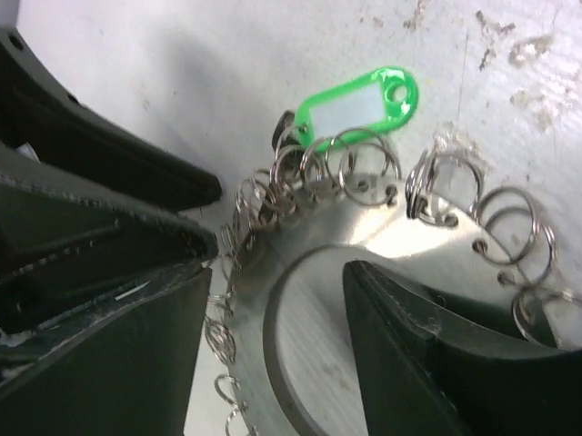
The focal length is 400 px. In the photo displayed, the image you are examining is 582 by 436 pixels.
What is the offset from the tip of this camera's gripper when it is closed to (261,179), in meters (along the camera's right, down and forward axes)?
(-0.008, -0.036, 0.036)

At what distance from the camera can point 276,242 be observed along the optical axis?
180 mm

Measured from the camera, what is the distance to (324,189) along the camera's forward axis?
0.529ft

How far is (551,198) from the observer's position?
110 mm

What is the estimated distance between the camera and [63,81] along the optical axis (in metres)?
0.343

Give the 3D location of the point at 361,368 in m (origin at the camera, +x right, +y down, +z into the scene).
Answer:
(0.022, 0.046, 0.121)

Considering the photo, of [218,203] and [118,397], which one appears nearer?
[118,397]

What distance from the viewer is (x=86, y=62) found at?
1.008ft

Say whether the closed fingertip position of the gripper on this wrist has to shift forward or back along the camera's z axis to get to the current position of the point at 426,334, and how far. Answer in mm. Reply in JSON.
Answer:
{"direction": "back", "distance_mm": 75}

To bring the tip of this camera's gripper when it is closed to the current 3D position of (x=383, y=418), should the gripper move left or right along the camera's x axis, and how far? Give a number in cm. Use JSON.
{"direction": "right", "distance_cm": 2.8}

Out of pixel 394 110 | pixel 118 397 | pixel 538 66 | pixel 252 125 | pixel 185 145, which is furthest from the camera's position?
pixel 185 145

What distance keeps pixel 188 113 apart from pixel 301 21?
87mm

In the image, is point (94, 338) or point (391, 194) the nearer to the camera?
point (94, 338)

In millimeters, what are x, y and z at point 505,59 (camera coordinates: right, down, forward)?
(63, -47, 116)

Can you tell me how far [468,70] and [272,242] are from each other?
0.105 m

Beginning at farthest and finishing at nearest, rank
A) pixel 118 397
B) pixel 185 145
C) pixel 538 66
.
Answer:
pixel 185 145, pixel 538 66, pixel 118 397

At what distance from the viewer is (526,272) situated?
0.115m

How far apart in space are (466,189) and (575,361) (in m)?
0.094

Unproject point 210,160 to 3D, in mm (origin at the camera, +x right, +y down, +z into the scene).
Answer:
(-43, -31, 209)

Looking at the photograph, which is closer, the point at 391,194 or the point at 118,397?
the point at 118,397

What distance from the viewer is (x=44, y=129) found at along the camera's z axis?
0.567ft

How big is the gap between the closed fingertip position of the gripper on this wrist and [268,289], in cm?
4.0

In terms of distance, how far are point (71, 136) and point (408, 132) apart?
14.5 cm

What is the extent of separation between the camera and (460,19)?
123mm

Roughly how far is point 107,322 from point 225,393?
14.9 cm

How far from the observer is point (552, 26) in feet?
0.353

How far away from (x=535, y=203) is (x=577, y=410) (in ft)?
0.290
